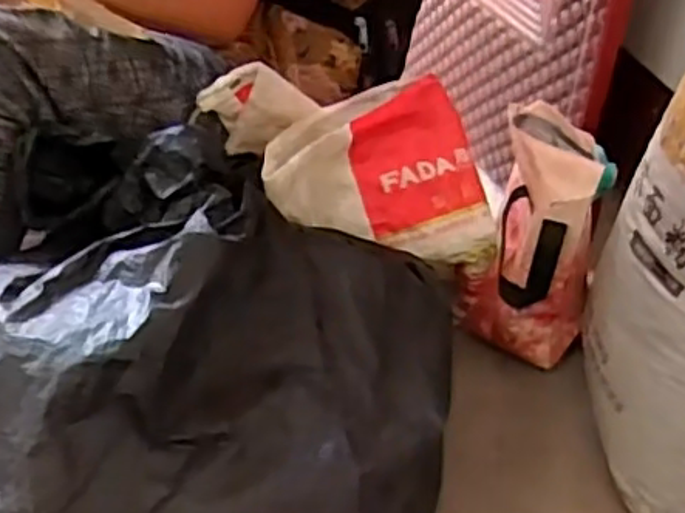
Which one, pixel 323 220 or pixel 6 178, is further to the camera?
pixel 323 220

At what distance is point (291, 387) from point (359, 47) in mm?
487

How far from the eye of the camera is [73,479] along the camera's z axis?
590 mm

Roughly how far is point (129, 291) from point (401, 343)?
0.873 feet

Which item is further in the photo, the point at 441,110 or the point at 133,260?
the point at 441,110

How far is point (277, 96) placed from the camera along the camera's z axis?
91.6 cm

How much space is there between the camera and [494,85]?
131.0 centimetres

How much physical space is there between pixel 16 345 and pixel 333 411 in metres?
0.24

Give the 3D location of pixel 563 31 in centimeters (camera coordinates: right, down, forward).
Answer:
(28.2, -28.7, 111.2)

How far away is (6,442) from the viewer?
0.59 metres

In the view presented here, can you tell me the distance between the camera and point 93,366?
0.60 meters

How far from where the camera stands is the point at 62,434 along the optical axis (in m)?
0.59

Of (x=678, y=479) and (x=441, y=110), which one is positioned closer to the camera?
(x=678, y=479)

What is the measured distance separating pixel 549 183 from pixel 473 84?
498mm

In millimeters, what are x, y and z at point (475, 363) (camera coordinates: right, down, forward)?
(168, 136, 1101)

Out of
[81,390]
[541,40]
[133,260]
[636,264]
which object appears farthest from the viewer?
[541,40]

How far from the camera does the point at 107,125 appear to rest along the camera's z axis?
875 mm

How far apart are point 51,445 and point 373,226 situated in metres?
0.47

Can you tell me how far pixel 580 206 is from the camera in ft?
2.90

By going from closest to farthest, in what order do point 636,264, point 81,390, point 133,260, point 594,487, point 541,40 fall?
point 81,390
point 133,260
point 636,264
point 594,487
point 541,40

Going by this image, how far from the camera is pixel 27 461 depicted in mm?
578

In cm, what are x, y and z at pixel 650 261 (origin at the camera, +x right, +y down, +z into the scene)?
(28.7, 0.5, 81.6)

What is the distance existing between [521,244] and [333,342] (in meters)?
0.37
